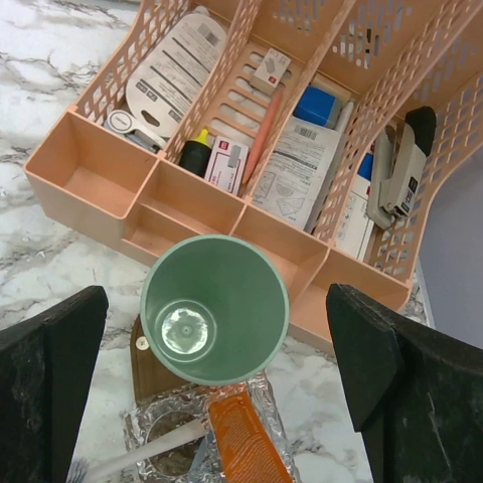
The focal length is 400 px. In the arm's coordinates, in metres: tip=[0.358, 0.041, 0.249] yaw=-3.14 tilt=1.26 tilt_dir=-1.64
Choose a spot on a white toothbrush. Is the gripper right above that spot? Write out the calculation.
White toothbrush: pixel (190, 432)
Spot straight below the gripper: (167, 351)
Gap right in the image: about 0.011 m
Gap up in the image: about -0.058 m
Image right, in the arm's axes = (cos(yaw), sin(yaw)) = (cos(-3.14), sin(-3.14)) = (-1.000, -0.002)
Image up, in the arm's axes = (-sin(yaw), cos(yaw)) = (0.002, -1.000)
Move = gap right * image right + gap up * image up = 0.011 * (-1.000, -0.002) + (-0.058) * (0.002, -1.000) = (-0.011, 0.058) m
Target = tip + move = (0.358, 0.041) + (-0.011, 0.058) = (0.347, 0.099) m
Length of the move = sqrt((-0.011)^2 + 0.058^2) = 0.059 m
Lined up (within 0.02 m)? 0.059 >= 0.02, so no
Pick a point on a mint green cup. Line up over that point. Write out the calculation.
Mint green cup: pixel (213, 297)
Spot straight below the gripper: (167, 351)
Gap right in the image: about 0.032 m
Gap up in the image: about 0.040 m
Image right, in the arm's axes = (cos(yaw), sin(yaw)) = (cos(-3.14), sin(-3.14)) = (-1.000, -0.002)
Image up, in the arm's axes = (-sin(yaw), cos(yaw)) = (0.002, -1.000)
Move = gap right * image right + gap up * image up = 0.032 * (-1.000, -0.002) + 0.040 * (0.002, -1.000) = (-0.032, -0.040) m
Target = tip + move = (0.358, 0.041) + (-0.032, -0.040) = (0.326, 0.001) m
Length of the move = sqrt((-0.032)^2 + (-0.040)^2) = 0.051 m
Lined up to begin with (within 0.02 m)? 0.051 >= 0.02, so no
